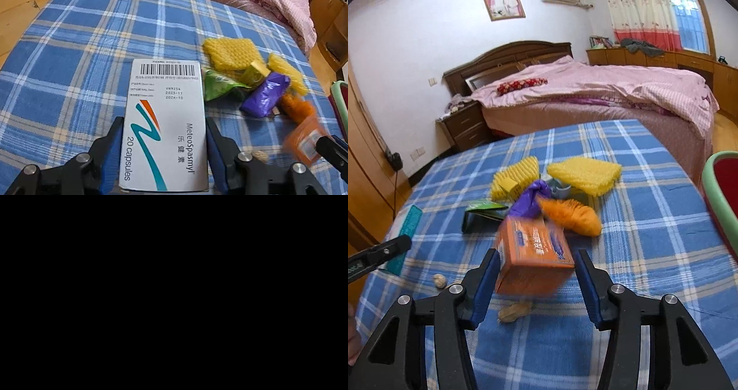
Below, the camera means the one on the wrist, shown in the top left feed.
* **the white capsule box at pixel (166,128) width (real):** 48 mm
* **measured depth of the blue plaid tablecloth at pixel (83,67):** 199 mm
* **lens-to-white capsule box at pixel (166,128) distance:** 105 mm
